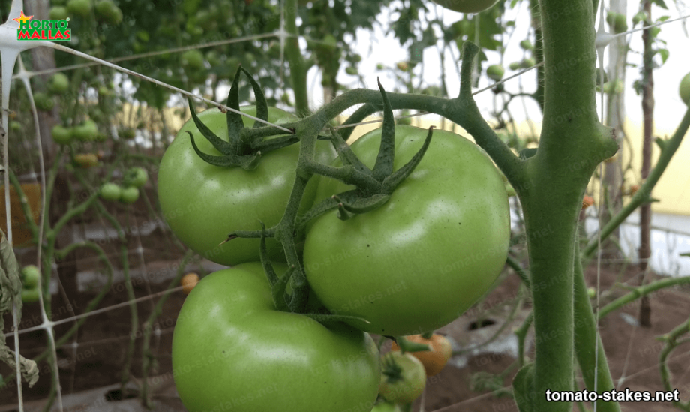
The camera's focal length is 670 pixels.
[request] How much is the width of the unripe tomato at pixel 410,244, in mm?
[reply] about 77mm
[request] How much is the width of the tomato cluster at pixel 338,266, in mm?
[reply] about 127mm
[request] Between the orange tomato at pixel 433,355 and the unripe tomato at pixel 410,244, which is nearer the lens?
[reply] the unripe tomato
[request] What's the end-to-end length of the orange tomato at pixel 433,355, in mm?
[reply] about 65mm
